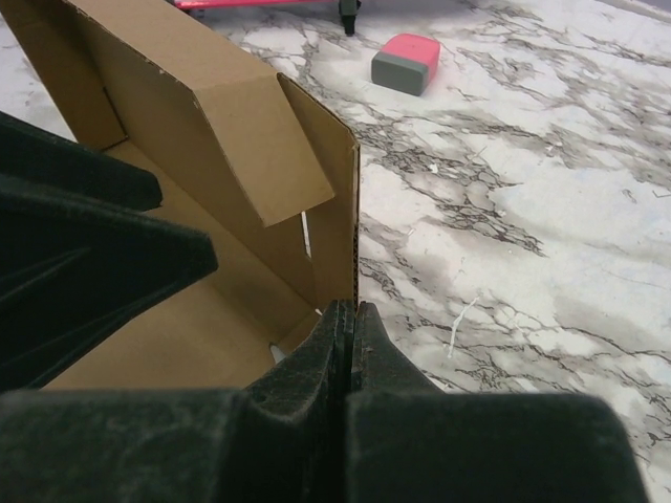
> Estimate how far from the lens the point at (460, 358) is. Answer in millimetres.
222 mm
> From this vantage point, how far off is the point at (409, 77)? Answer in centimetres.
33.9 cm
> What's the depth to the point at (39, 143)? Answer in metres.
0.148 m
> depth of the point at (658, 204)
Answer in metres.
0.273 m
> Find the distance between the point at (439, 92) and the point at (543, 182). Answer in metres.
0.114 m
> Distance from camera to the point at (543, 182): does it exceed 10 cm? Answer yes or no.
yes
